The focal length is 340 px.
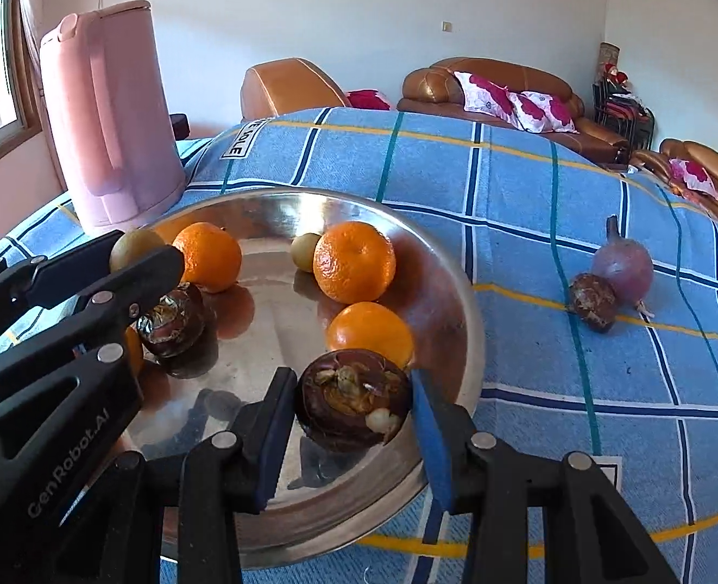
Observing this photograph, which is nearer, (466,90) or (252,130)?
(252,130)

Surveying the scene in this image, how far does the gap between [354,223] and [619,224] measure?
0.253m

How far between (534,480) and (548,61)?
3.858m

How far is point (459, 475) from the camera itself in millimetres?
67

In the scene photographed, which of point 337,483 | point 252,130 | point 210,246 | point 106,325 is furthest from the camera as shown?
point 252,130

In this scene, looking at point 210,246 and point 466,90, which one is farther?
point 466,90

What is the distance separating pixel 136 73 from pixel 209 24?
2131 mm

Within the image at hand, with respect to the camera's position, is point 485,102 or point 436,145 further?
point 485,102

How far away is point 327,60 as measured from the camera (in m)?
1.941

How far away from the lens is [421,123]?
0.960 feet

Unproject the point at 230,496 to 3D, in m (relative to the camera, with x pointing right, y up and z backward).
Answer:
(-0.029, -0.046, -0.061)

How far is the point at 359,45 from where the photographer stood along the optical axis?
6.347ft

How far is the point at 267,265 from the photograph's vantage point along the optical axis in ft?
0.739

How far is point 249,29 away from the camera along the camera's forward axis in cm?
160.3

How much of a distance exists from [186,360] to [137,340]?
0.030 meters

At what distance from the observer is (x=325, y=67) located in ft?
6.465

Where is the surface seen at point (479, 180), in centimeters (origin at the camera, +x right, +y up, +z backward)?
(10.7, 9.8, -27.1)

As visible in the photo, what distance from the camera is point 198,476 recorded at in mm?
60

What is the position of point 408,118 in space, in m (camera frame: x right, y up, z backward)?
(0.049, 0.171, -0.296)

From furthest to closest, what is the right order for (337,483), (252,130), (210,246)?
(252,130) → (210,246) → (337,483)

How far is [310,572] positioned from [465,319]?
4.93 inches

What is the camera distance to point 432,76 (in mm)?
2027

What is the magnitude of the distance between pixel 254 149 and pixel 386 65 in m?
2.402
